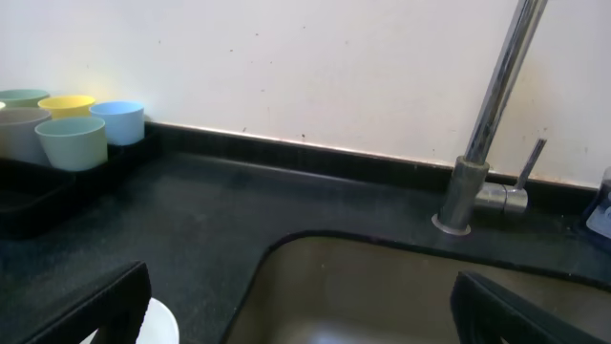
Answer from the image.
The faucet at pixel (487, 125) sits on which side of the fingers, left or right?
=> right
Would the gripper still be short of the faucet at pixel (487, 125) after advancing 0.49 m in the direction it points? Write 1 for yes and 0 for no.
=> 0
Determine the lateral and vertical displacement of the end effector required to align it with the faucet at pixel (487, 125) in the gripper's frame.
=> 0.199 m to the right / 0.042 m down
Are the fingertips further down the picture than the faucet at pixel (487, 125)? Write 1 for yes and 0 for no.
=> 1
